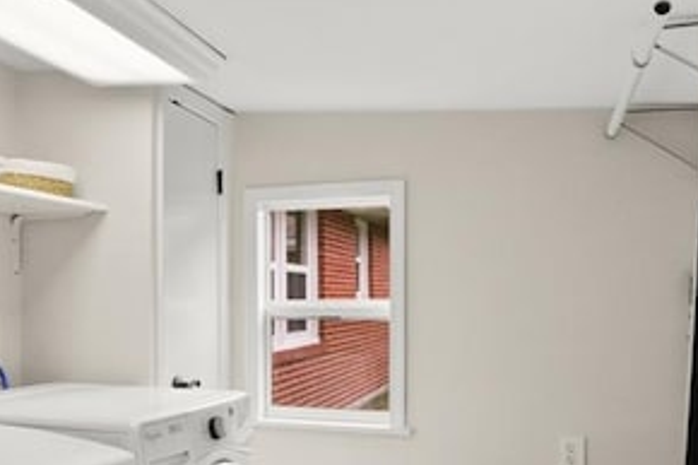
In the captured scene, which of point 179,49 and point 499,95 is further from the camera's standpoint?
point 499,95

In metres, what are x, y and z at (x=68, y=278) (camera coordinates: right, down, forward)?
(-1.02, 0.17, 2.72)

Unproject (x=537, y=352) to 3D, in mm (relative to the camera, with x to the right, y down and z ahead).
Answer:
(760, 501, 3267)

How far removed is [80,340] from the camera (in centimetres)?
270

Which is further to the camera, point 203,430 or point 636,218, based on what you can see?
point 636,218

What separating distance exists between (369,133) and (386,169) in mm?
177

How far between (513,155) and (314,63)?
41.8 inches

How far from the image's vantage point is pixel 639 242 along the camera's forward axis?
3.23m

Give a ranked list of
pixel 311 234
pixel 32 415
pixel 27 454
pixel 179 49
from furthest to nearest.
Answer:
pixel 311 234 → pixel 179 49 → pixel 32 415 → pixel 27 454

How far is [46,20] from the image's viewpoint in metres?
2.08

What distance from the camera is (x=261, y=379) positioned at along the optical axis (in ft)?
11.4

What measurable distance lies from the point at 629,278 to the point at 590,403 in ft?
1.72

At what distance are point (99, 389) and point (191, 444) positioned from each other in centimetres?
58

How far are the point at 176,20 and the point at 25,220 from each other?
1.01 metres

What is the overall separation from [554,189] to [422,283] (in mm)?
652

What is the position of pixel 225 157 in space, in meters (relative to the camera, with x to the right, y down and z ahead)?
(-0.55, -0.32, 3.43)

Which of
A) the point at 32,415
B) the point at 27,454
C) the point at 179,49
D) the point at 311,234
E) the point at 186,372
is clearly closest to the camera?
the point at 27,454

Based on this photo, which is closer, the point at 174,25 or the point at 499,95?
the point at 174,25

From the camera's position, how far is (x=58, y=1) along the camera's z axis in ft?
6.31

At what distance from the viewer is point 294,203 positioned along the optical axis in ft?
11.5

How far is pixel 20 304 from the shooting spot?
9.00 feet

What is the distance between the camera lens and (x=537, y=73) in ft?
9.25

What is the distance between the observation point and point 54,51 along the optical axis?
2350 mm
